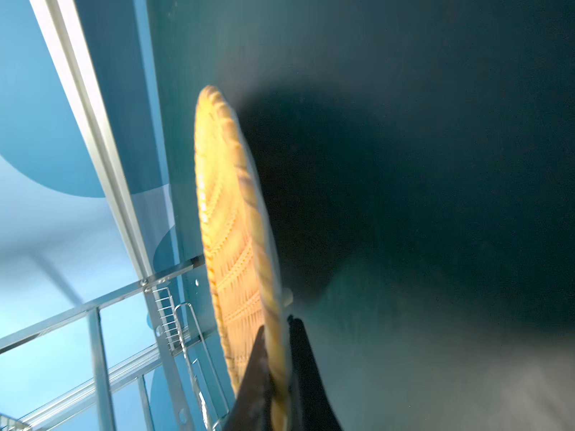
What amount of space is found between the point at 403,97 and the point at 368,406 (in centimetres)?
12.7

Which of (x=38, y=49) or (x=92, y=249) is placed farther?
(x=92, y=249)

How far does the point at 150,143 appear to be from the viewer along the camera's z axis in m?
0.355

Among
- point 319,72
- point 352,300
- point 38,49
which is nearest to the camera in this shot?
point 319,72

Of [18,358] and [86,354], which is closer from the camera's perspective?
[18,358]

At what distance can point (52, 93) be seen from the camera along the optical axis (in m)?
0.247

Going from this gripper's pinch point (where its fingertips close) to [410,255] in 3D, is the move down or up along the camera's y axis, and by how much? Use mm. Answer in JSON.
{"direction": "up", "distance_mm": 32}

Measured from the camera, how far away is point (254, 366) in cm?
7.2

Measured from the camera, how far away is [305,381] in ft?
0.224

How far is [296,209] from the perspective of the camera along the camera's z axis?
0.121 meters

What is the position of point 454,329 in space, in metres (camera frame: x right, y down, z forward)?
(0.048, 0.031, 0.076)

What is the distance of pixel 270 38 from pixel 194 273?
1.321 feet

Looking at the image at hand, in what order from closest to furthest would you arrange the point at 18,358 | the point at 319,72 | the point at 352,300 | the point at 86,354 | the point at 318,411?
the point at 318,411 → the point at 319,72 → the point at 352,300 → the point at 18,358 → the point at 86,354

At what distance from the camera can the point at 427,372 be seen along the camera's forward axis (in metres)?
0.089

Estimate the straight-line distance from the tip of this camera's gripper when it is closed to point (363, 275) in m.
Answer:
0.043

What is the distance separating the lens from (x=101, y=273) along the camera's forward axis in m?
0.514

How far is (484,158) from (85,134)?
0.359m

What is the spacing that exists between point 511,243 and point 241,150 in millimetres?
75

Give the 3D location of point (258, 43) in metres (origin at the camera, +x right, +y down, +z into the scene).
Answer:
(-0.014, -0.075, 0.106)

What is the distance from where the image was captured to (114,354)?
0.828m

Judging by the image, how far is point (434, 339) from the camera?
0.082 metres

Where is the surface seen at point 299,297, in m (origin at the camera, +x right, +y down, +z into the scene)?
(0.006, 0.044, 0.145)

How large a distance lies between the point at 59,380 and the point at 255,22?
1079 mm

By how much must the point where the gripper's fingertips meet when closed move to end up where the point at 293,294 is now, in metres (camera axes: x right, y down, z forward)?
(0.011, 0.000, 0.052)

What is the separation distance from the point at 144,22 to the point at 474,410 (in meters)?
0.379

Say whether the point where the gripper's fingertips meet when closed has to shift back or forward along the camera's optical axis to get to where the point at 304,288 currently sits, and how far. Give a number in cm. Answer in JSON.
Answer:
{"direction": "forward", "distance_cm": 4.0}

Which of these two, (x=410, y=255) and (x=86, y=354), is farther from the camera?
(x=86, y=354)
